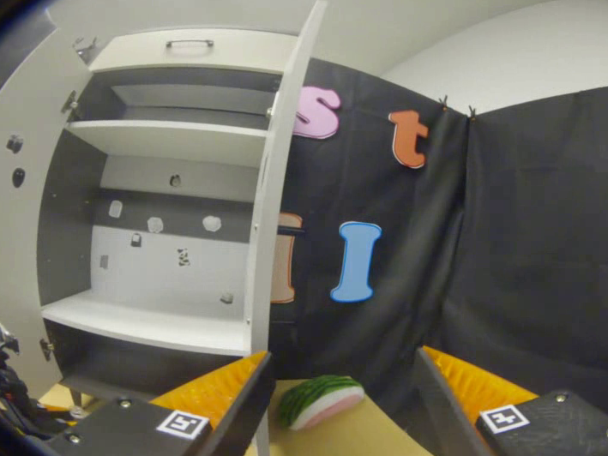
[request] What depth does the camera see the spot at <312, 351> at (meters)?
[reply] 0.867m
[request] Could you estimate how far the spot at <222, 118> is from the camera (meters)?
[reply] 0.724m
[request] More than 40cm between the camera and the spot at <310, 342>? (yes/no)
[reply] yes
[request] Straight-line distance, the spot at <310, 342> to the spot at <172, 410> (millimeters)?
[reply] 878mm
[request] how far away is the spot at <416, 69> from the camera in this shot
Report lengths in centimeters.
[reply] 161.8cm
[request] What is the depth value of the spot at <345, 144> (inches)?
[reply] 34.5in
